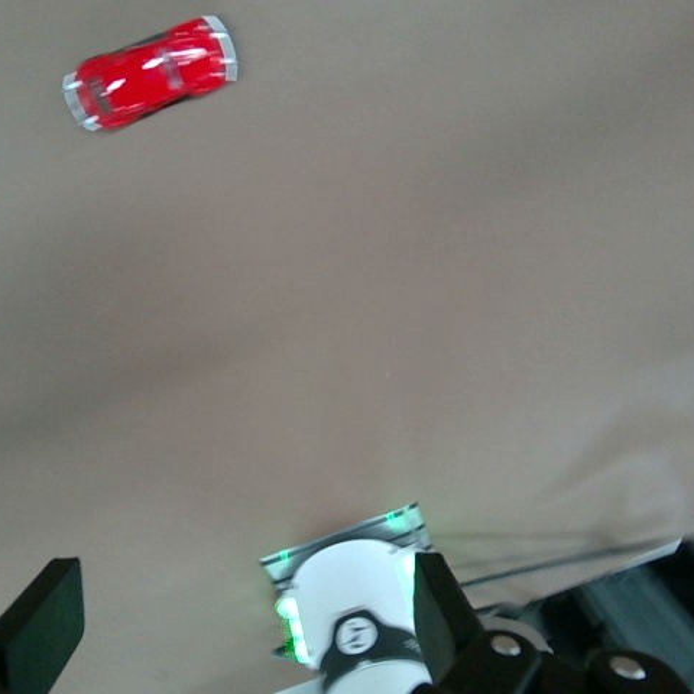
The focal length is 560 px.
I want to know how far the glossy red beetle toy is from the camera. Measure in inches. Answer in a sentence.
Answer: It's roughly 15.0 inches from the lens.
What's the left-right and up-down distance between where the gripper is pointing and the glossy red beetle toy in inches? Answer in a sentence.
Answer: Shift 3.9 inches to the left and 8.9 inches up.
